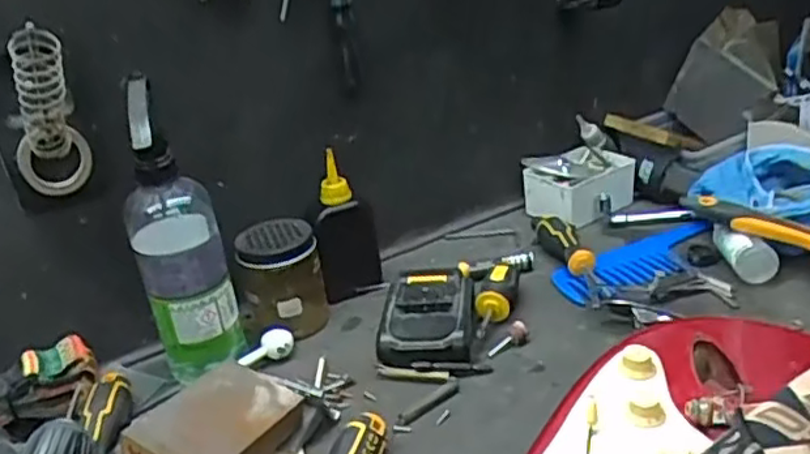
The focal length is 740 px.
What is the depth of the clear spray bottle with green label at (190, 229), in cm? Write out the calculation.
Opposite edges: (126, 78), (215, 366)
True span ≈ 24.0 cm
Span in the image = √((215 − 126)² + (366 − 78)²) = 301 px
Distance from the camera = focal length × true span ÷ span in the image = 740 × 24.0 ÷ 301 = 59.0 cm
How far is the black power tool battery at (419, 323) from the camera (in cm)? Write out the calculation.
Opposite edges: (425, 268), (425, 362)
True span ≈ 7.7 cm
Span in the image = 362 − 268 = 94 px
Distance from the camera = focal length × true span ÷ span in the image = 740 × 7.7 ÷ 94 = 60.6 cm
